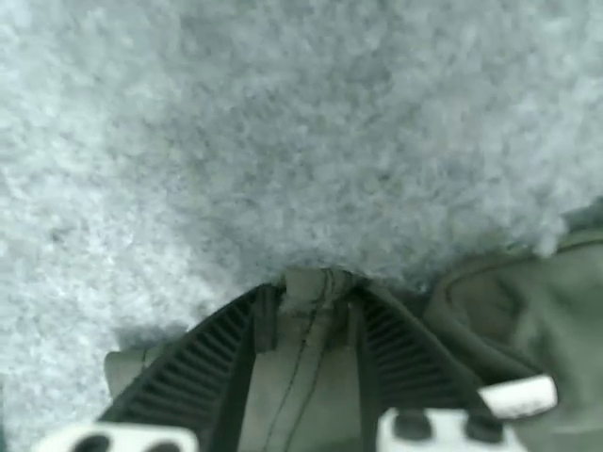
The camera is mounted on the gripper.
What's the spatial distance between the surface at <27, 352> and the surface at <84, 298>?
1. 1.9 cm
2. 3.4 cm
2.
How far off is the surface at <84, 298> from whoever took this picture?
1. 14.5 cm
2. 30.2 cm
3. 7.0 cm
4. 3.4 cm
1.
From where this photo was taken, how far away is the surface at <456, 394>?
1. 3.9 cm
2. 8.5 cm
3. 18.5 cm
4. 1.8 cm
2.
